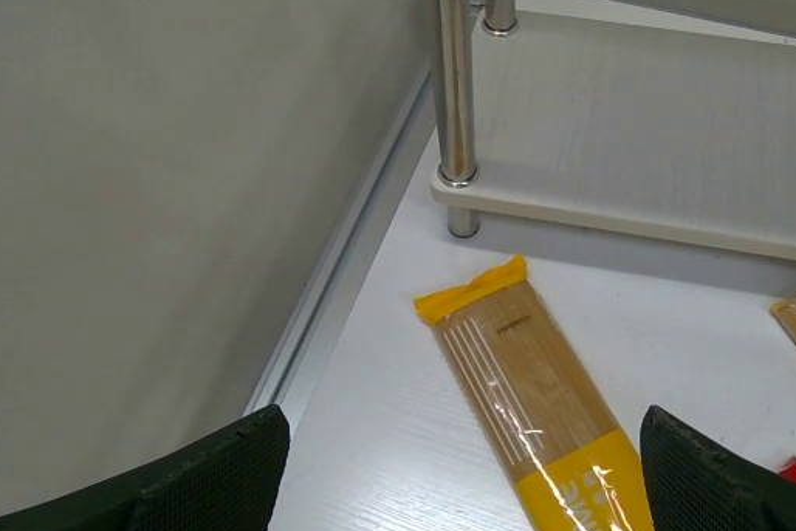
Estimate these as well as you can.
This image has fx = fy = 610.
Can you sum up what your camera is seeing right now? Two dark gripper fingers reach over a white surface where a clear and yellow packet of long, thin brown sticks or noodles lies near a raised pale shelf on metal legs, with a plain grey panel to the left.
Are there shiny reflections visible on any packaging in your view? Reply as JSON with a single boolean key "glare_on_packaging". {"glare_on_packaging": true}
how much further does the gripper need to advance to be level with the yellow pack at pixel column 547, row 449
(Unit: centimeters) About 12 cm.
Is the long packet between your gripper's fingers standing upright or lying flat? It is lying flat on the white surface.
